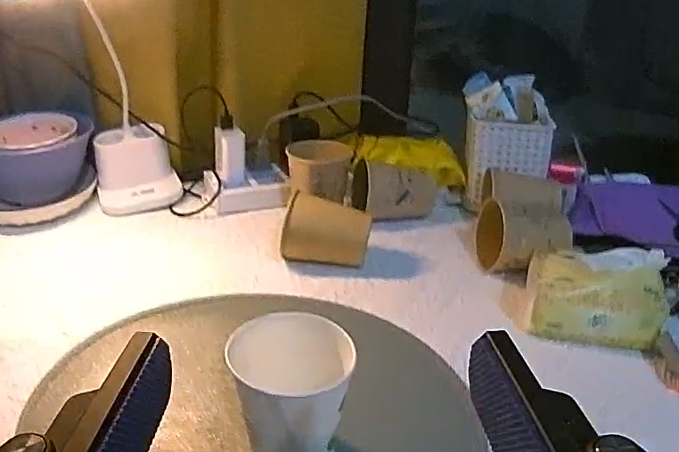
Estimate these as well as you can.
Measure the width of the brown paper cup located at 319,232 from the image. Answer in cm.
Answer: 8.0
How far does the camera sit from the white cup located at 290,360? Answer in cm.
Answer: 32.2
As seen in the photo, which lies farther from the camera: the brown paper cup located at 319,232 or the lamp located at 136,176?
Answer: lamp
